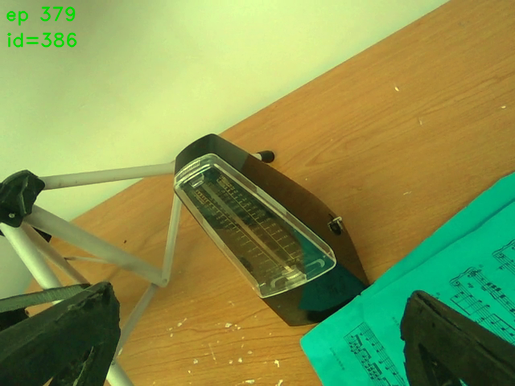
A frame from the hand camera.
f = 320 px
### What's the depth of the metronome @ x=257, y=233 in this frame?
0.24 m

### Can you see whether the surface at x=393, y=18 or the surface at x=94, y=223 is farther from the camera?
the surface at x=94, y=223

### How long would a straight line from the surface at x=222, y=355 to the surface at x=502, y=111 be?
0.39 m

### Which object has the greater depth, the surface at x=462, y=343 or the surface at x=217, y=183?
the surface at x=217, y=183

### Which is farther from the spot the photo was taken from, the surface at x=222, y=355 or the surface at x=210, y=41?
the surface at x=210, y=41

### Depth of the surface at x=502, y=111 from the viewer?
0.32 m

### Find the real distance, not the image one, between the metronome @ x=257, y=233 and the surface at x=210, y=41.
0.39 m

